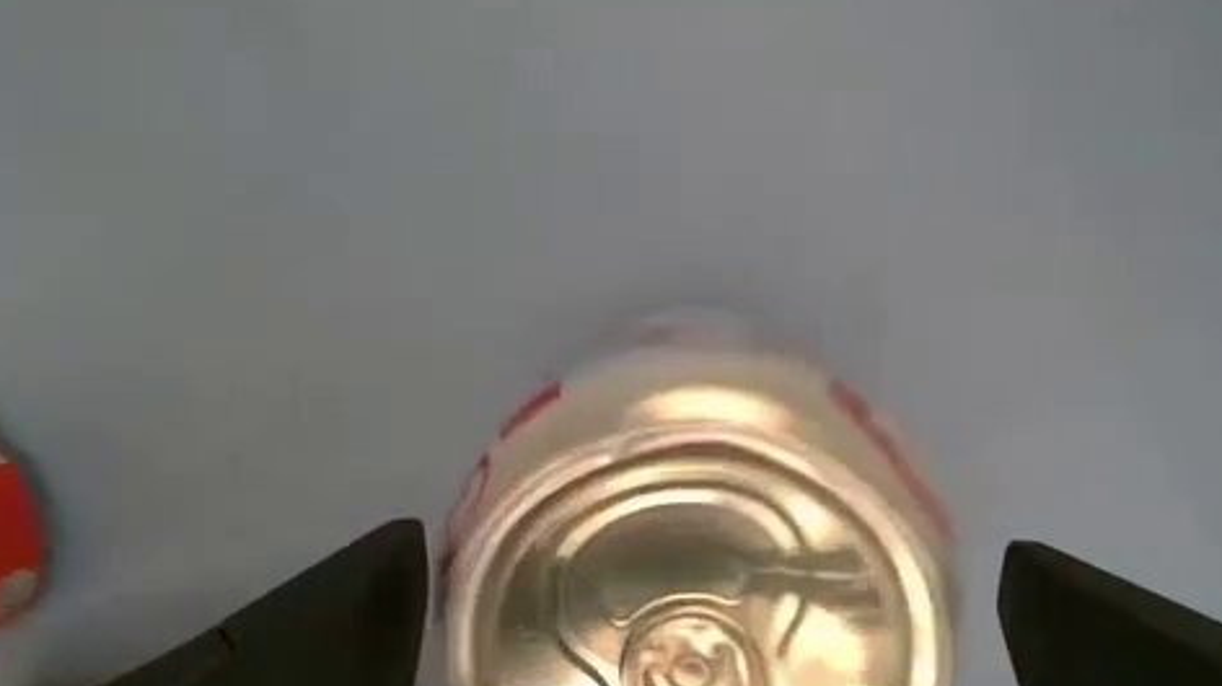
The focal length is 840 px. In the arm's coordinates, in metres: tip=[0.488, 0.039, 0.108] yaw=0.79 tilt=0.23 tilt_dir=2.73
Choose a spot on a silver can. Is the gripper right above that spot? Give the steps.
Silver can: pixel (700, 544)
Where the gripper would land: (723, 577)
Error right in the image ≈ -0.003 m
Error up in the image ≈ 0.008 m
Image right, in the arm's axes = (cos(yaw), sin(yaw)) = (cos(0.79), sin(0.79)) = (0.704, 0.710)
Image up, in the arm's axes = (-sin(yaw), cos(yaw)) = (-0.710, 0.704)
Move = error right × image right + error up × image up = -0.003 × (0.704, 0.710) + 0.008 × (-0.710, 0.704) = (-0.008, 0.004) m
New position = tip + move = (0.488, 0.039) + (-0.008, 0.004) = (0.480, 0.043) m
Distance to move = √((-0.008)² + 0.004²) = 0.009 m
Lined up (within 0.02 m)? 0.009 < 0.02, so yes
